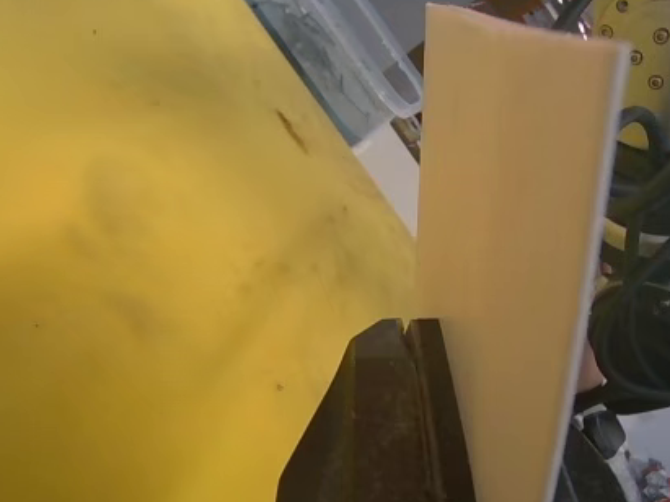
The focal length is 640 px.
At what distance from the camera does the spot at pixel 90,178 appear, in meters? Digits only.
0.202
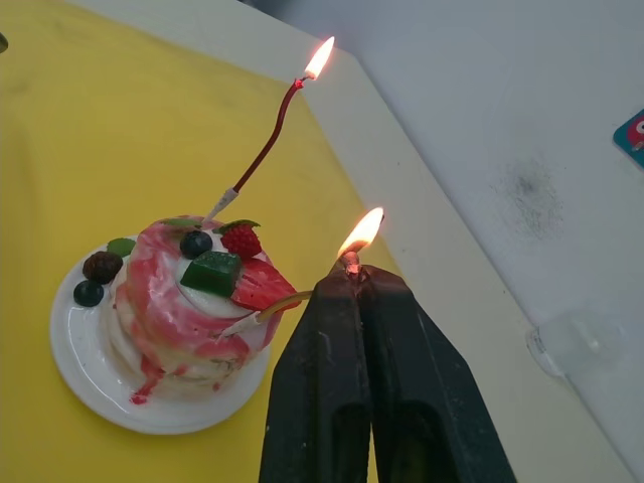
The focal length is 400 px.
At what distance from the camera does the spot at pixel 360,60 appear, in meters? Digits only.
0.842
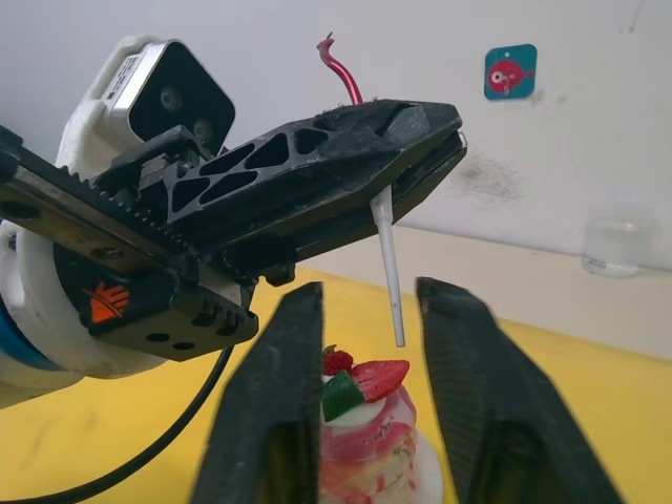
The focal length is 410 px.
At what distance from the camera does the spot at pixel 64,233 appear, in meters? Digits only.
0.091
